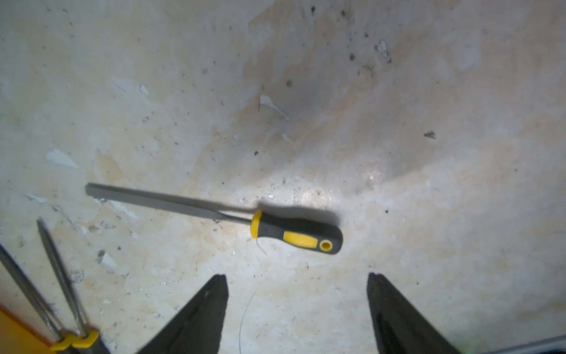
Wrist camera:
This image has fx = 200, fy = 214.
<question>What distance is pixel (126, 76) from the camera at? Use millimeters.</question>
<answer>113 mm</answer>
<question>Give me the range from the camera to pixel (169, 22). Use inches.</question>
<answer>4.1 in</answer>
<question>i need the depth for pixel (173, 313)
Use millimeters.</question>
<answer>181 mm</answer>
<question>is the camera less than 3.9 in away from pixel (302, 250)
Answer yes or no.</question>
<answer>no</answer>
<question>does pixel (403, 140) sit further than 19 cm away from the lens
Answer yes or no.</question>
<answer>no</answer>
